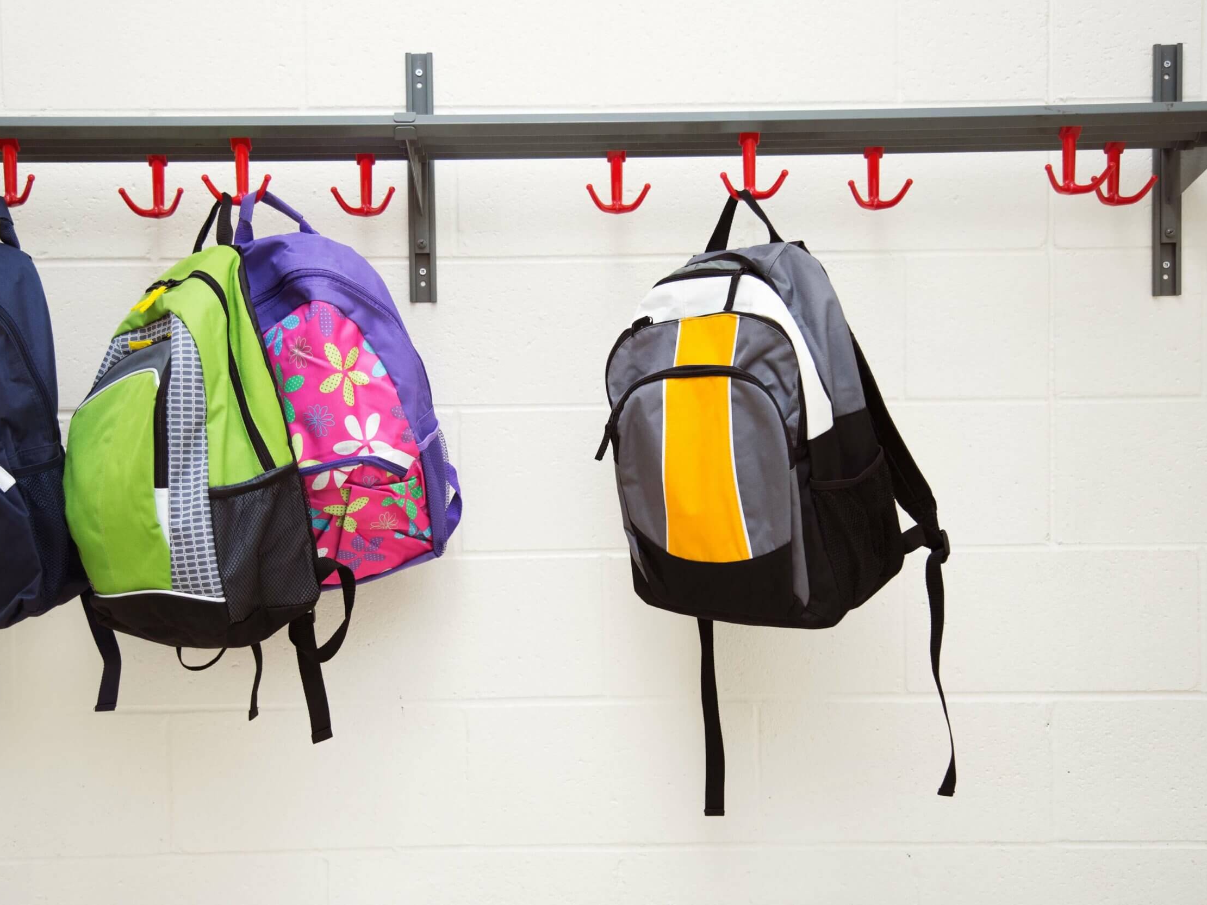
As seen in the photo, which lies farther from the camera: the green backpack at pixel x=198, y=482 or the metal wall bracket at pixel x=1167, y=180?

The metal wall bracket

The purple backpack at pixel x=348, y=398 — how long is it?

0.51 m

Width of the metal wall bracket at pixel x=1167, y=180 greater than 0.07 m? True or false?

False

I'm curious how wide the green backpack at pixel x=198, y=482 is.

0.28 m

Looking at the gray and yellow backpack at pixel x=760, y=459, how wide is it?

0.36 m

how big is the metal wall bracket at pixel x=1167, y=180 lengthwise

0.37 m

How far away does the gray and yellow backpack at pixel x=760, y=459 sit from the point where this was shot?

1.21 m

